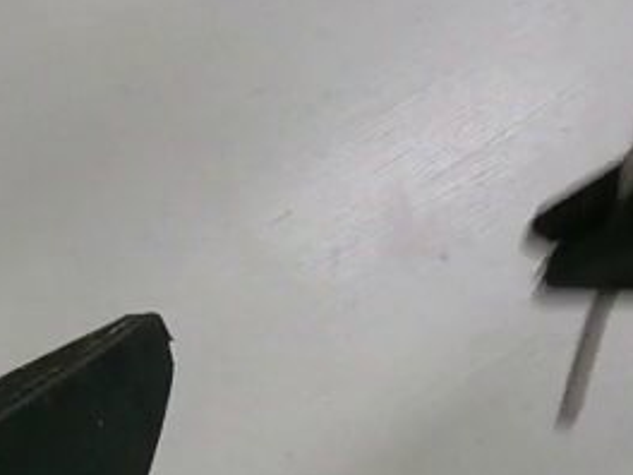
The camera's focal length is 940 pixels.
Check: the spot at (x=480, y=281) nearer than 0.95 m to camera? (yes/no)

yes

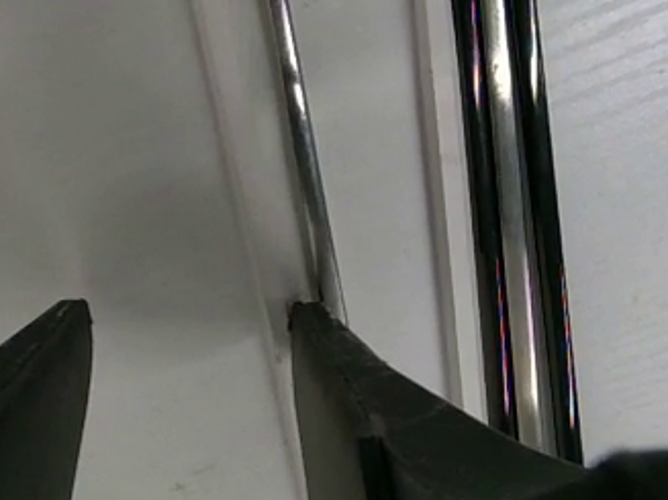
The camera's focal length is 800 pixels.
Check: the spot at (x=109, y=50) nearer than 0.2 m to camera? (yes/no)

yes

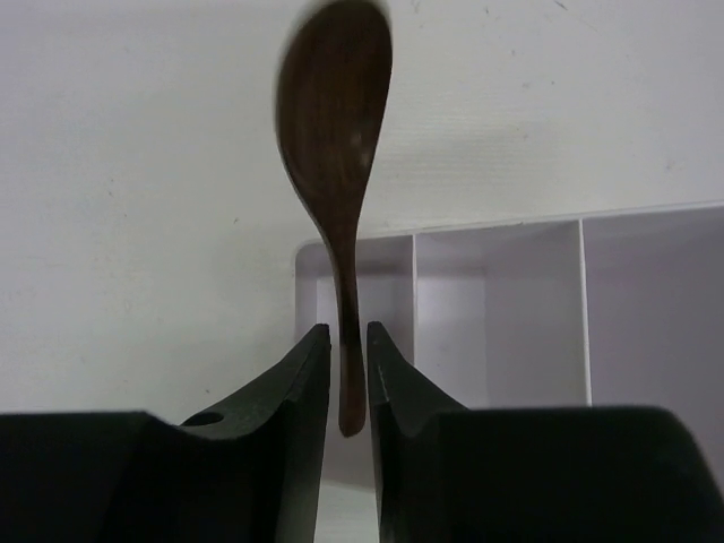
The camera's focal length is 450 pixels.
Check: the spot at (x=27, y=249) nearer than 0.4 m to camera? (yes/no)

yes

